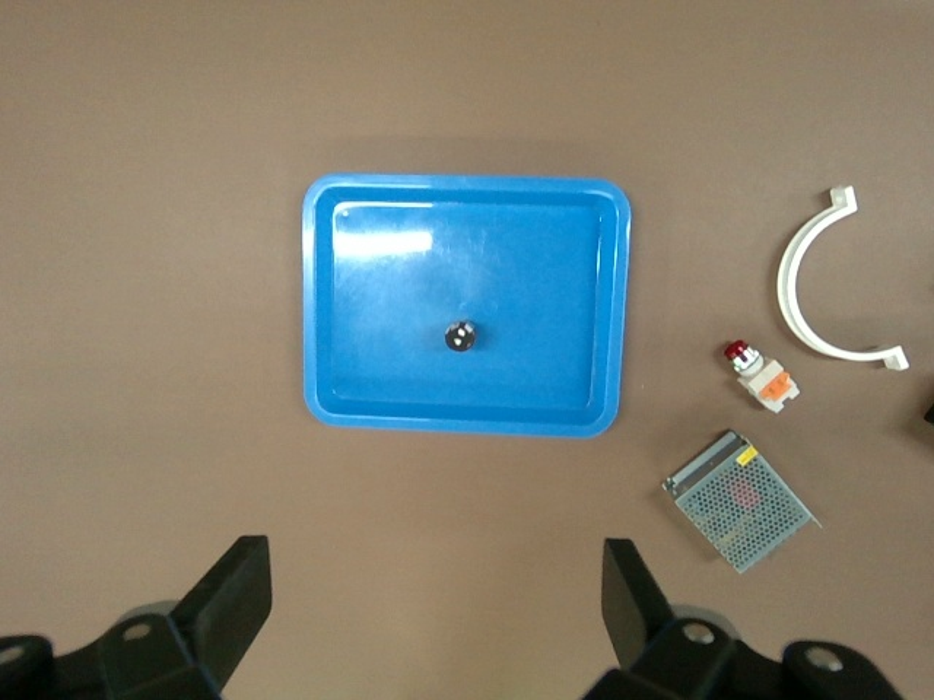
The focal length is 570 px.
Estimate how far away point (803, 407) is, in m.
0.61
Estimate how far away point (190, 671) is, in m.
0.09
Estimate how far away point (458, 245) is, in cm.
60.5
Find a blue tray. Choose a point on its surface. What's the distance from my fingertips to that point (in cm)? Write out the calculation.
Where the fingertips would meet: at (436, 570), depth ≈ 16.4 cm
Blue tray: at (413, 255), depth ≈ 60.8 cm
Forward = object depth - fingertip depth = 60.8 - 16.4 = 44.4 cm
Right of the fingertips ≈ -5.2 cm
Down from the fingertips ≈ -17.0 cm
Total distance = sqrt(forward^2 + right^2 + down^2) = sqrt(44.4^2 + (-5.2)^2 + (-17.0)^2) = 47.8 cm
